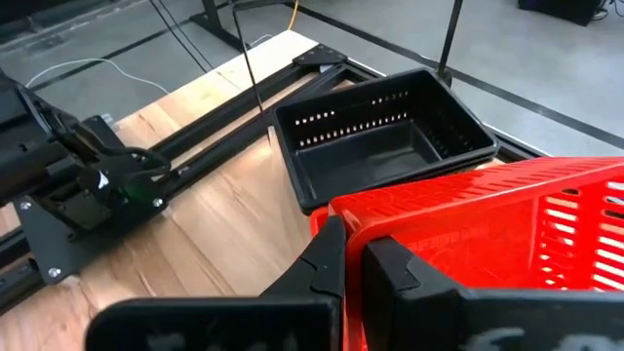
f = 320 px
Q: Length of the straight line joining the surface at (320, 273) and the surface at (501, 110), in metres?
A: The estimated distance from the surface at (501, 110) to the surface at (320, 273) is 1.91 metres.
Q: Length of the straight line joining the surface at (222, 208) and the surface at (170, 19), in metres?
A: The estimated distance from the surface at (170, 19) to the surface at (222, 208) is 2.89 metres.
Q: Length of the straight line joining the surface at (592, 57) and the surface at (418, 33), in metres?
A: The estimated distance from the surface at (418, 33) to the surface at (592, 57) is 1.05 metres.
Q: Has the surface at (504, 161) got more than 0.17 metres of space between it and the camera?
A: yes
